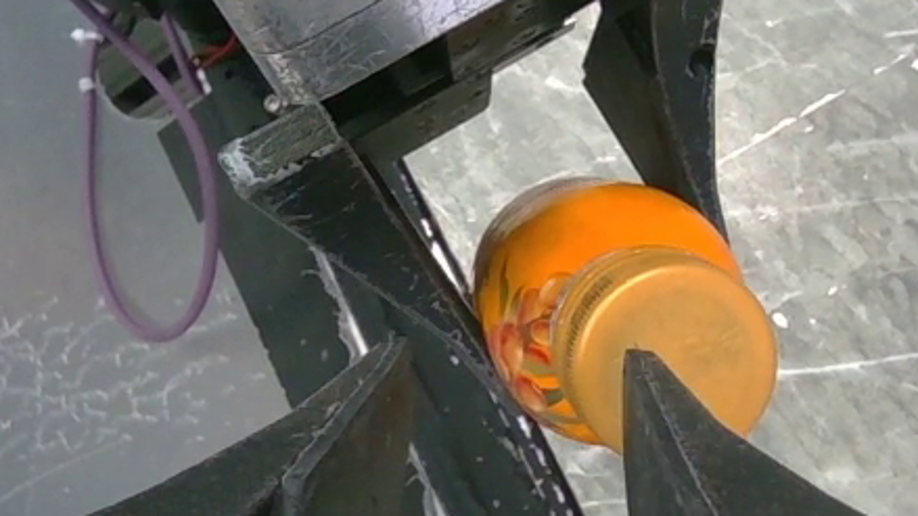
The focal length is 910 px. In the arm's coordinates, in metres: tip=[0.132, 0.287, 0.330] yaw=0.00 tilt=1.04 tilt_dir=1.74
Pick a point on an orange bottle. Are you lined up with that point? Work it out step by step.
Orange bottle: pixel (607, 272)
Going straight down, the gripper lands at: (547, 364)
Gap right in the image ≈ 0.011 m
Gap up in the image ≈ 0.017 m
Image right, in the arm's axes = (cos(yaw), sin(yaw)) = (cos(0.00), sin(0.00)) = (1.000, 0.000)
Image up, in the arm's axes = (-sin(yaw), cos(yaw)) = (0.000, 1.000)
Move = gap right × image right + gap up × image up = 0.011 × (1.000, 0.000) + 0.017 × (0.000, 1.000) = (0.011, 0.017) m
Target = tip + move = (0.132, 0.287) + (0.011, 0.017) = (0.143, 0.304) m
Length of the move = √(0.011² + 0.017²) = 0.02025 m
Lined up (within 0.02 m)? 0.02025 ≥ 0.02, so no
